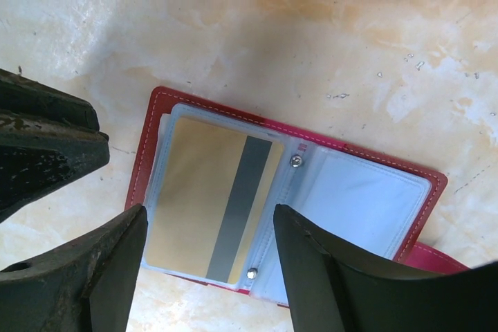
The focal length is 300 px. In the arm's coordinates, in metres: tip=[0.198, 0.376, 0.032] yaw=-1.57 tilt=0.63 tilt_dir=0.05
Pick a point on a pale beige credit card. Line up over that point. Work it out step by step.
Pale beige credit card: pixel (222, 164)
Where the gripper would land: (212, 199)
Gap right in the image ≈ 0.005 m
Gap up in the image ≈ 0.020 m
Image right, in the arm's axes = (cos(yaw), sin(yaw)) = (cos(-1.57), sin(-1.57)) = (0.001, -1.000)
Image up, in the arm's axes = (-sin(yaw), cos(yaw)) = (1.000, 0.001)
Move = gap right × image right + gap up × image up = 0.005 × (0.001, -1.000) + 0.020 × (1.000, 0.001) = (0.020, -0.005) m
Target = tip + move = (0.198, 0.376) + (0.020, -0.005) = (0.218, 0.371) m
Length of the move = √(0.020² + (-0.005)²) = 0.021 m
Lined up to begin with (within 0.02 m)? 0.021 ≥ 0.02, so no
